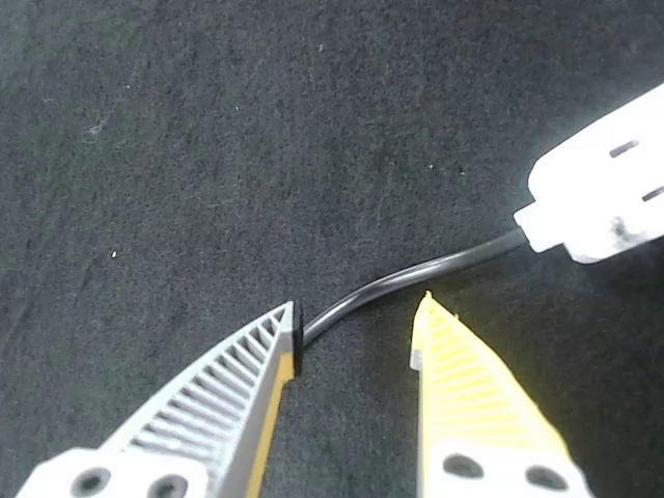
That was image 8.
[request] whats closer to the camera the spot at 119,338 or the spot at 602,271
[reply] the spot at 602,271
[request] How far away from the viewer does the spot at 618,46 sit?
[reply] ~10.1 centimetres
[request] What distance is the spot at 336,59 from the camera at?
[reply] ~12.2 centimetres
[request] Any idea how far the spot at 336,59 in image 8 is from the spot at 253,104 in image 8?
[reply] ~2.6 centimetres
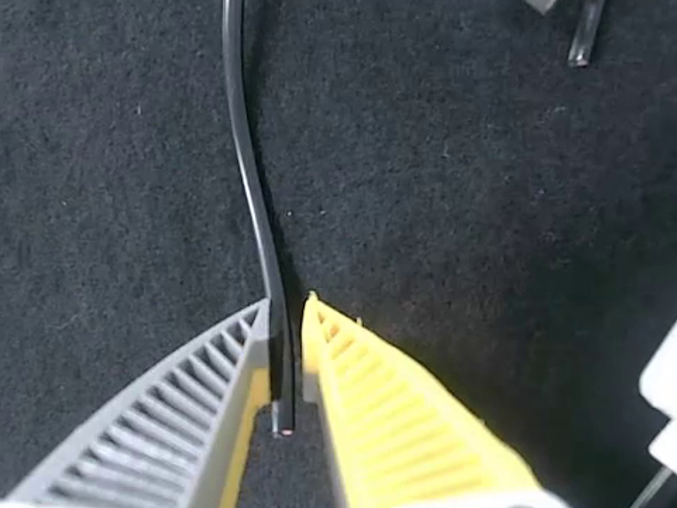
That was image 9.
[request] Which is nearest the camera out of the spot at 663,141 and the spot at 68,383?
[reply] the spot at 663,141
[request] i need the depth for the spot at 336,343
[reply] ~10.8 centimetres
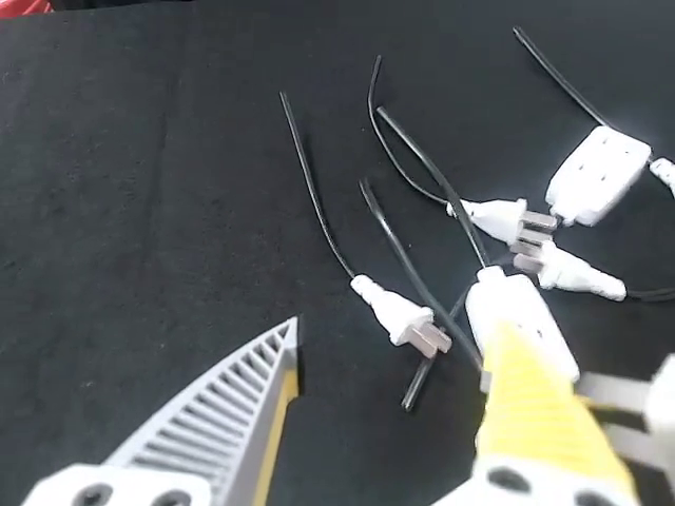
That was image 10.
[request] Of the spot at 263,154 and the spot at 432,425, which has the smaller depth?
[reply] the spot at 432,425
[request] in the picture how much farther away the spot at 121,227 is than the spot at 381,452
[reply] ~7.7 centimetres
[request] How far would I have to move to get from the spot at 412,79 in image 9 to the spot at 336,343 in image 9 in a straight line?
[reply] ~5.1 centimetres
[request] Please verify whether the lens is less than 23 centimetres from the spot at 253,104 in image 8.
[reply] yes
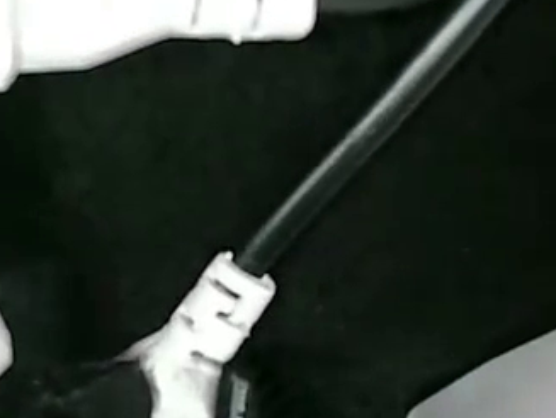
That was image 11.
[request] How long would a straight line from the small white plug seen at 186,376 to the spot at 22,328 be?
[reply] ~2.6 centimetres
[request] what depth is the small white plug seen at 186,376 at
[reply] ~11.2 centimetres
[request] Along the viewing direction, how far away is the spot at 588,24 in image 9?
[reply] ~10.8 centimetres
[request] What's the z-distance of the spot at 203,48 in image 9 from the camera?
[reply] ~13.6 centimetres
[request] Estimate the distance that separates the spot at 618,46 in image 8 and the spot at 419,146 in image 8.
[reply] ~4.7 centimetres
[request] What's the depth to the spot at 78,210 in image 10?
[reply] ~29.3 centimetres
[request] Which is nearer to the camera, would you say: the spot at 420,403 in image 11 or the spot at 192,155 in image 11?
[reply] the spot at 192,155 in image 11
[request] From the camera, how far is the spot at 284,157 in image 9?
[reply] ~12.6 centimetres
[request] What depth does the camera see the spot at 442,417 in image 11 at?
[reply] ~12.2 centimetres
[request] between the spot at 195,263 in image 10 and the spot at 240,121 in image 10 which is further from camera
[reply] the spot at 240,121 in image 10
